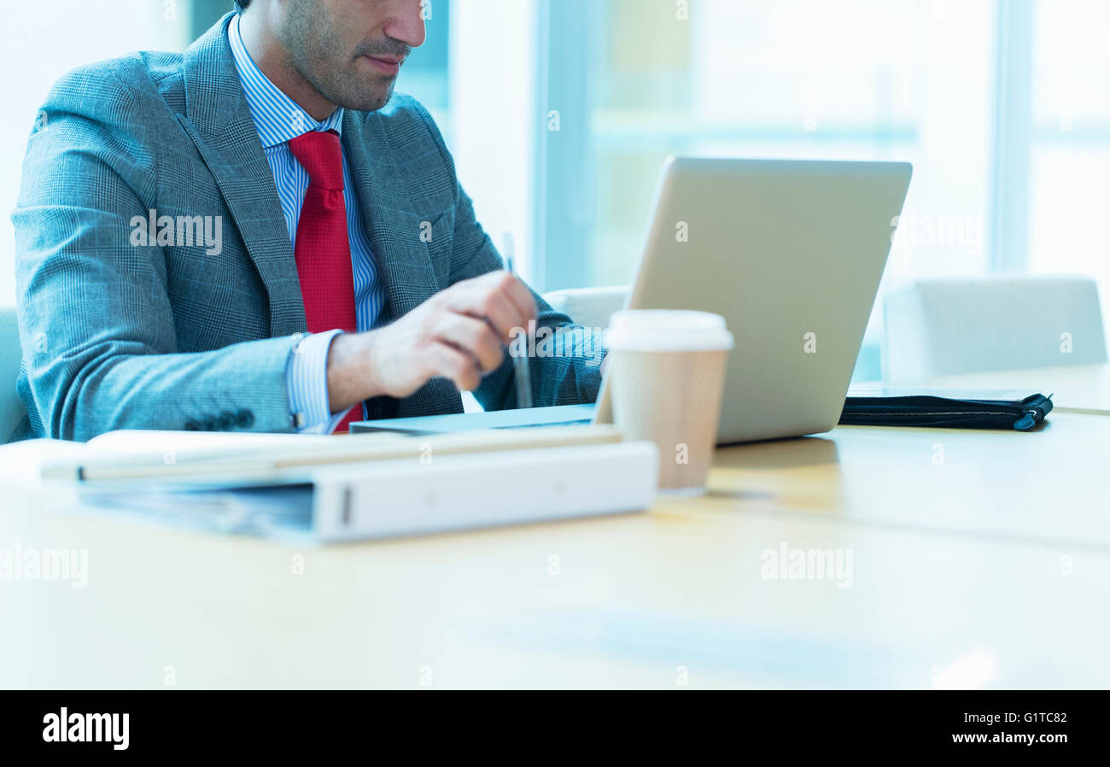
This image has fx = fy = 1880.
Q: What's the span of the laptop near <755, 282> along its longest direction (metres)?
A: Maybe 0.45 m.
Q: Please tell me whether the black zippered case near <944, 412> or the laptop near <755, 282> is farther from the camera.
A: The black zippered case lies farther out.
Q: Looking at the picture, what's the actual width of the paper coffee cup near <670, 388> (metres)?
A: About 0.07 m.
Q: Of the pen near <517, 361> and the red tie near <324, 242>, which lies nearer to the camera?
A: The pen is the nearer one.
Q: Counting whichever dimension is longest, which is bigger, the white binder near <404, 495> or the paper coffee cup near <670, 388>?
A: In real life, the white binder.
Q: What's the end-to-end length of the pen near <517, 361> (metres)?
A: 0.13 m.
